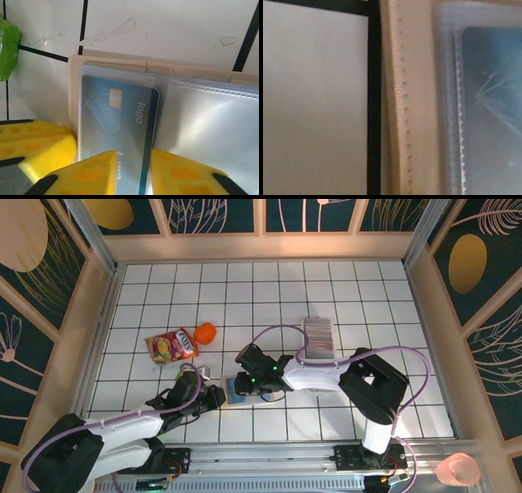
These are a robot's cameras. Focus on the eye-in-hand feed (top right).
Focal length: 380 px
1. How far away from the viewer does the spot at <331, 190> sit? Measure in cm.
The camera is 8.9 centimetres from the spot at <331, 190>.
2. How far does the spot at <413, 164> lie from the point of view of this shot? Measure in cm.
It's about 9.3 centimetres away.
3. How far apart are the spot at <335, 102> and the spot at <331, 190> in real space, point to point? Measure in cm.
Somewhere around 2.0 centimetres.
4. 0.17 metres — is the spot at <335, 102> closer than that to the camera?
yes
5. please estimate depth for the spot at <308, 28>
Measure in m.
It's about 0.086 metres away.
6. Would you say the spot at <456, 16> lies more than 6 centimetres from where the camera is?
yes
